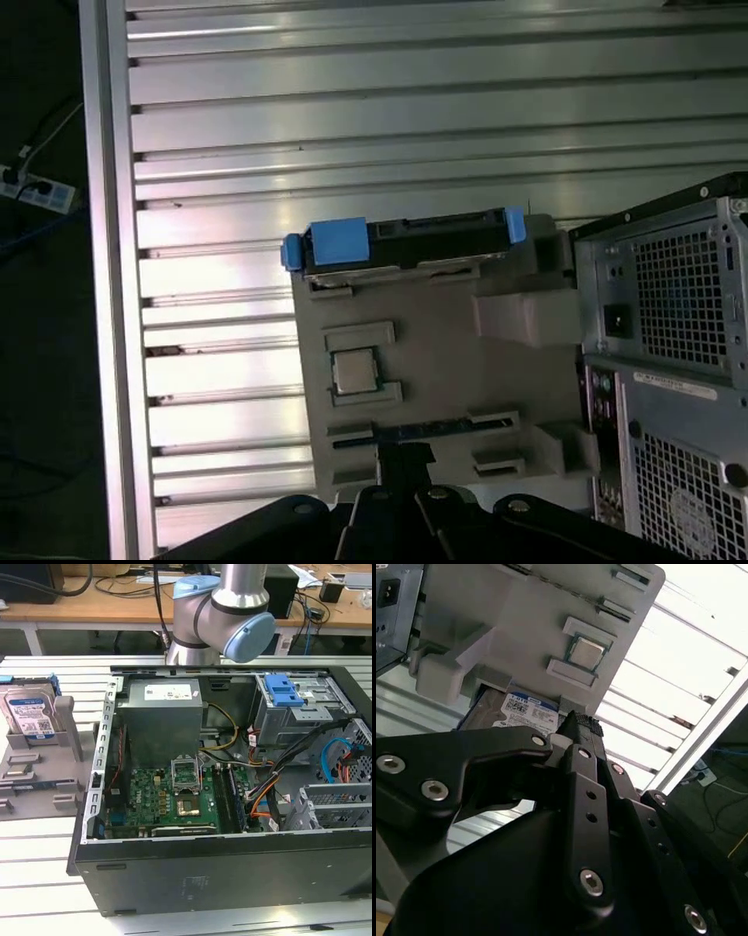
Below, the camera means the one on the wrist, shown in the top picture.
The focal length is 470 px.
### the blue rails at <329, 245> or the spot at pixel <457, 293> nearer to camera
The blue rails at <329, 245>.

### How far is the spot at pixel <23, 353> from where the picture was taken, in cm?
117.9 cm.

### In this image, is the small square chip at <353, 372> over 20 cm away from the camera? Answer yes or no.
Yes.

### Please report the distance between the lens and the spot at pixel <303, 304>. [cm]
36.6 cm.

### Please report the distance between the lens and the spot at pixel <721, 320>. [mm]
241 mm.

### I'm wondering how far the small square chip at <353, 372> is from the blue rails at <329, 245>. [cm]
16.3 cm.

